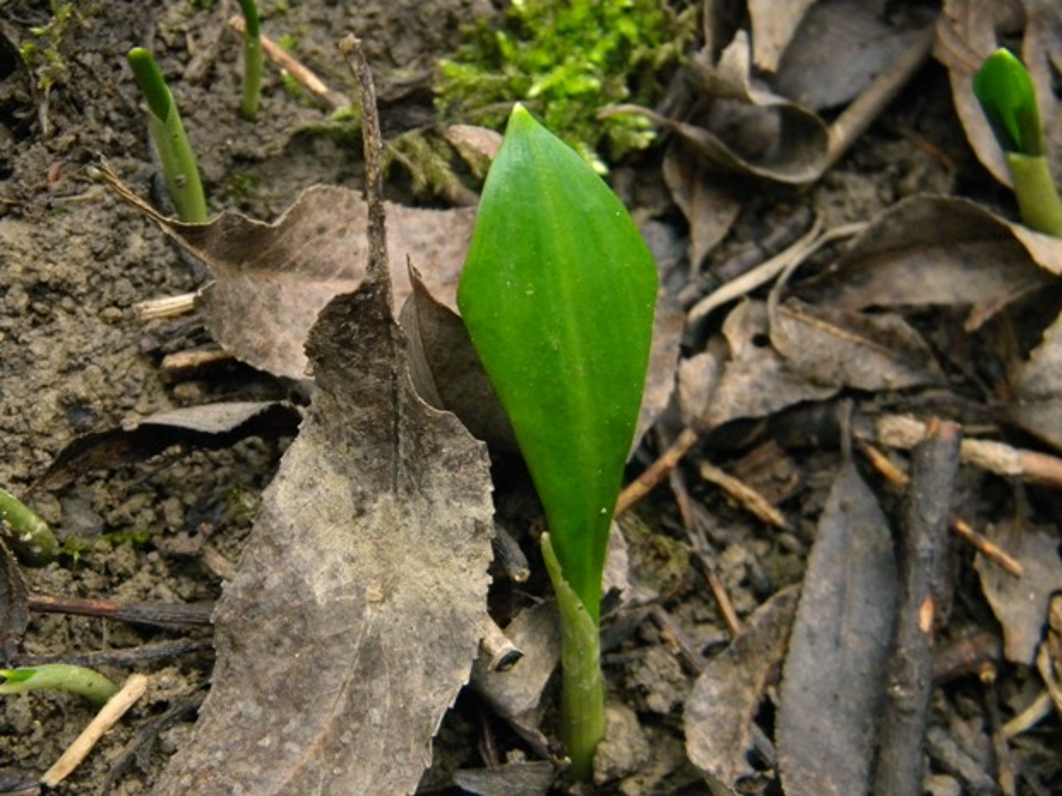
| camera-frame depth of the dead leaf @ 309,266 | 21.8 cm |
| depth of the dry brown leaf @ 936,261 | 24.9 cm |
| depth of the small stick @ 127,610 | 19.8 cm |
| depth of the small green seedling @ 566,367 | 18.7 cm |
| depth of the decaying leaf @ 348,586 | 19.1 cm |
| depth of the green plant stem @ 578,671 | 19.9 cm |
